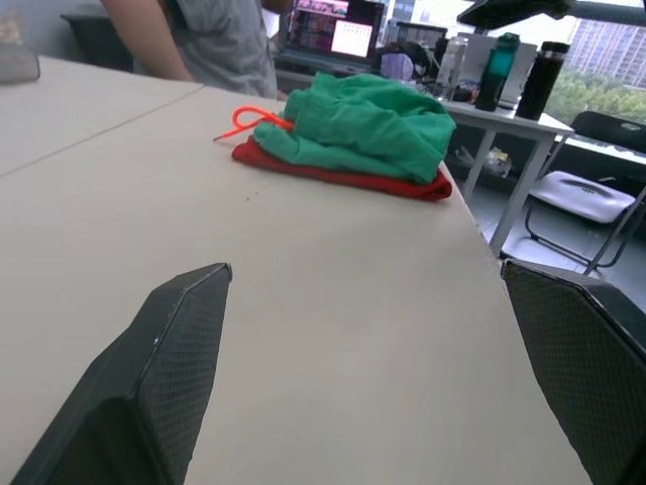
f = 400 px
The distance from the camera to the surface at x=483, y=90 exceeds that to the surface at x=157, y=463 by 1.084 metres.
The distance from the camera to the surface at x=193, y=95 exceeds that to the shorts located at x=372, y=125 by 0.303 metres.
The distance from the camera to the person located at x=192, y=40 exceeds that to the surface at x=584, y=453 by 0.830 metres.
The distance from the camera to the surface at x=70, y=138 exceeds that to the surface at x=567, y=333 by 0.309 metres.
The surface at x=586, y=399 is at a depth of 0.070 metres.
